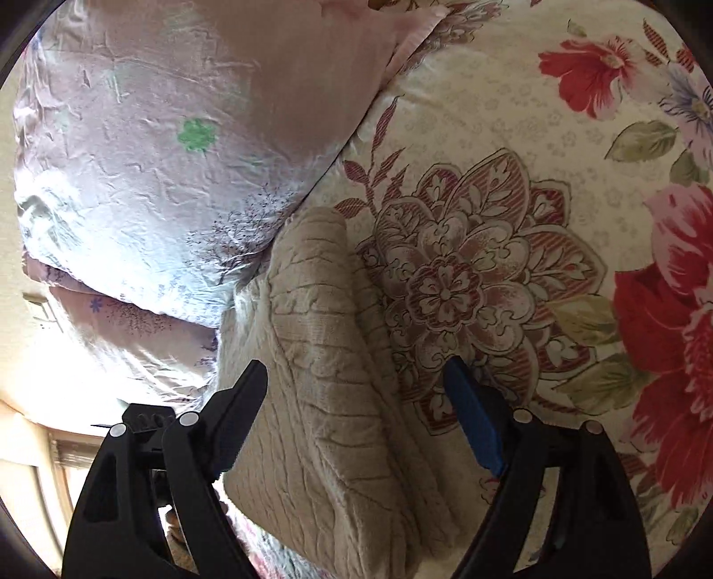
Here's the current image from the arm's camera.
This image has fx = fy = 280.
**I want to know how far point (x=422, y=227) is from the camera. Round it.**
about 0.14 m

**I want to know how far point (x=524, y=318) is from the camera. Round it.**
about 0.09 m

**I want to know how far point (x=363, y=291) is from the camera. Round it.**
about 0.16 m

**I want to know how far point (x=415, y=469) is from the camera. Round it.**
about 0.11 m

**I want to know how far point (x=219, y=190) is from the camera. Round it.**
about 0.16 m

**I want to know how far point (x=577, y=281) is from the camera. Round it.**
about 0.08 m

